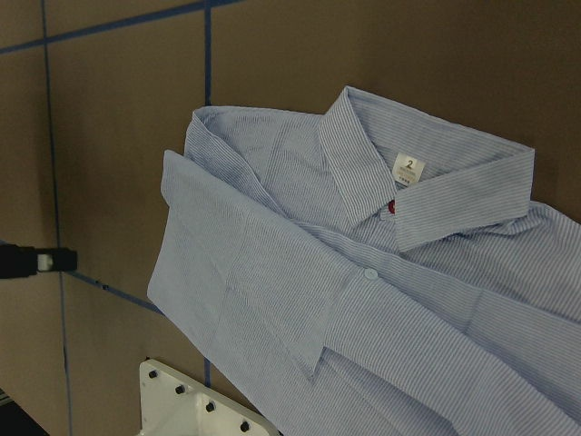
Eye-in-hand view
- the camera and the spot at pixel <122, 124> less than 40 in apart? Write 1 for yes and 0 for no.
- 1
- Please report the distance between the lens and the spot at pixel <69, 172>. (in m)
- 0.572 m
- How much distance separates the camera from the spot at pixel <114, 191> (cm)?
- 51.4 cm
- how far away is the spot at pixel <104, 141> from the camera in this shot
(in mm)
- 511 mm
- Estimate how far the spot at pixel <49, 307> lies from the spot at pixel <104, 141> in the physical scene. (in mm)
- 307 mm
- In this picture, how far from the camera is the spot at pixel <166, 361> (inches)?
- 19.1 in
